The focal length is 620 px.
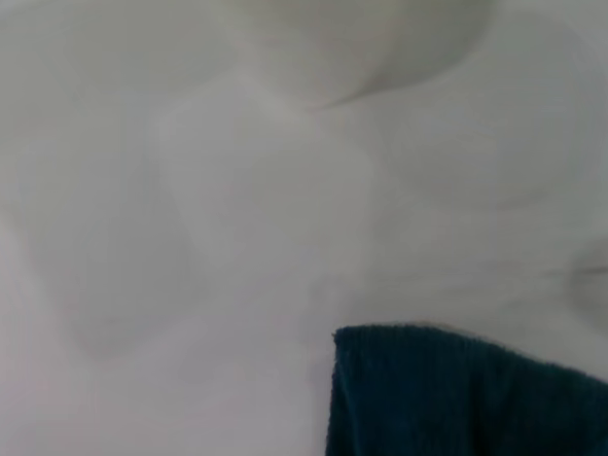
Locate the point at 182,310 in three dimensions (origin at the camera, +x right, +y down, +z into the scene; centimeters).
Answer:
(-4.7, 3.2, 24.0)

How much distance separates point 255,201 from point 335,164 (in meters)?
0.03

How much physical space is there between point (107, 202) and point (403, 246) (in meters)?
0.12

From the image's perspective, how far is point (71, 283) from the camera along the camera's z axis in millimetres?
246

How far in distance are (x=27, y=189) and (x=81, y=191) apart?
0.077ft

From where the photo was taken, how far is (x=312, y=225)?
0.767 feet

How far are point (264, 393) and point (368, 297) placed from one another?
0.173 ft

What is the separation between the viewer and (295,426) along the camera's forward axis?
0.23 meters

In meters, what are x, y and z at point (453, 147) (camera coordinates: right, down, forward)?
(0.054, -0.029, 0.226)

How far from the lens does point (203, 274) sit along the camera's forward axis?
0.788 feet

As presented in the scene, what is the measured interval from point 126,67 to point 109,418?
0.453 ft

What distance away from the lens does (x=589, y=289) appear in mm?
218

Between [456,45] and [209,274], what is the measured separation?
0.13m

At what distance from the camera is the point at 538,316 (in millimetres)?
219

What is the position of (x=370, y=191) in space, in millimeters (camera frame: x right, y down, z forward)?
(25, -13, 231)

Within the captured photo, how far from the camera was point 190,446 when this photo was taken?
0.766ft

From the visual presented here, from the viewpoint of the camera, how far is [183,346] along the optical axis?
23.8cm

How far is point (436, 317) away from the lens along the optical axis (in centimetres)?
22.5
